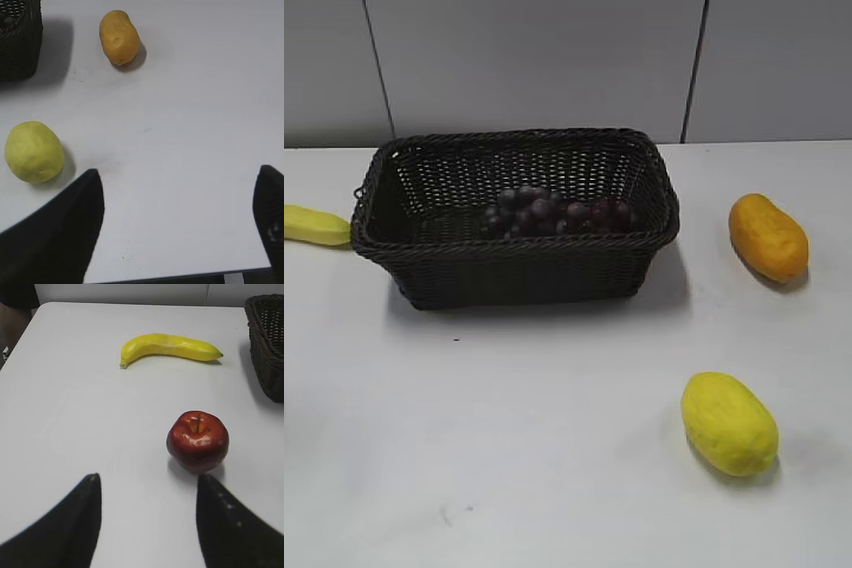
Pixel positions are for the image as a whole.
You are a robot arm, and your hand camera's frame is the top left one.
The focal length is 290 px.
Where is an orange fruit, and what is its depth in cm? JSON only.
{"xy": [119, 37], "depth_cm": 40.9}
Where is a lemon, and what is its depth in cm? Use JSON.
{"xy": [33, 151], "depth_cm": 31.2}
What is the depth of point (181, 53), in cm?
46.7
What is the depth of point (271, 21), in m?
0.49
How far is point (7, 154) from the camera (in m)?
0.32
